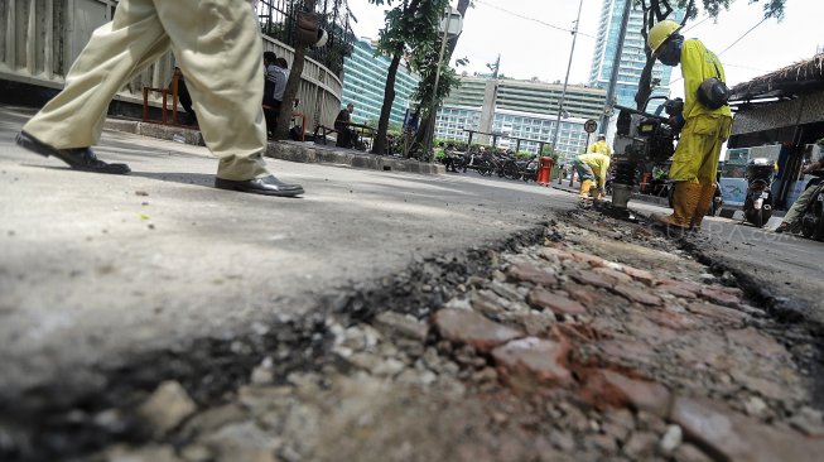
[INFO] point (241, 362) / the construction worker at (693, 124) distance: 14 ft
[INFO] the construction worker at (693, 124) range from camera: 15 ft
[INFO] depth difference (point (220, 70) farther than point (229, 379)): 4 ft
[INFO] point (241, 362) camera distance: 5 ft
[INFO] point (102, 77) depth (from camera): 9 ft
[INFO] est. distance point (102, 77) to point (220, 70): 2 ft
